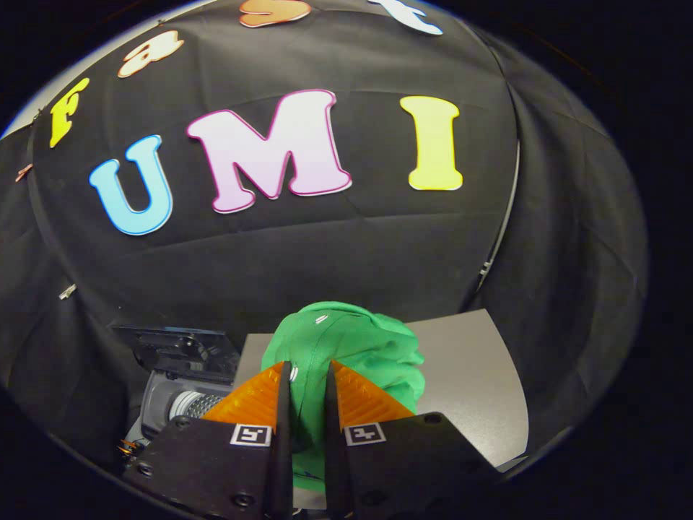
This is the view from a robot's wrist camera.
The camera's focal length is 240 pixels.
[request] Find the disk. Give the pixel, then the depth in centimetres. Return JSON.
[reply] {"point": null, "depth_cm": null}
